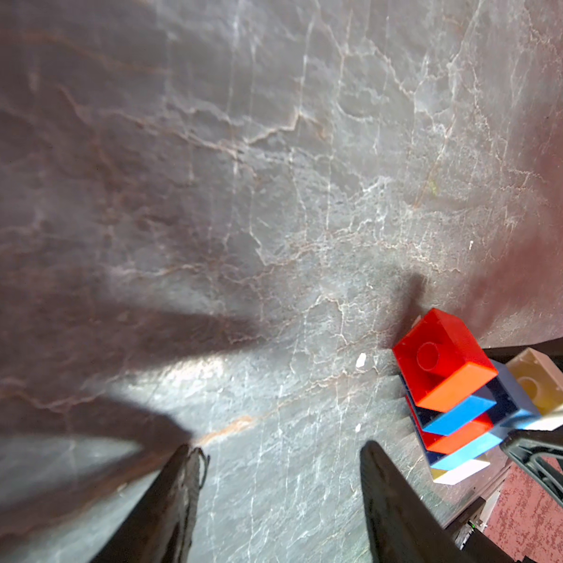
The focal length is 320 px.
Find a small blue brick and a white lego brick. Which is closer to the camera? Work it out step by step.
Small blue brick: pixel (439, 423), depth ≈ 15.6 cm
White lego brick: pixel (446, 477), depth ≈ 18.6 cm
Comparison: 15.6 < 18.6
Closer to the camera: small blue brick
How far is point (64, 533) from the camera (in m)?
0.083
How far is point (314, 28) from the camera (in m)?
0.085
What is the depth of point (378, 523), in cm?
8.2
